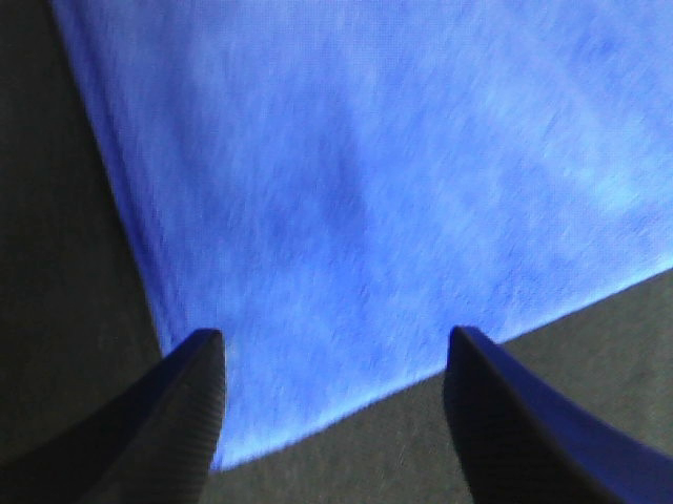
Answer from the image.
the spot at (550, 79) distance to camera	21cm
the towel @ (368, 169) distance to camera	18cm
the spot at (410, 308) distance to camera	20cm
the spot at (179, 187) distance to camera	15cm
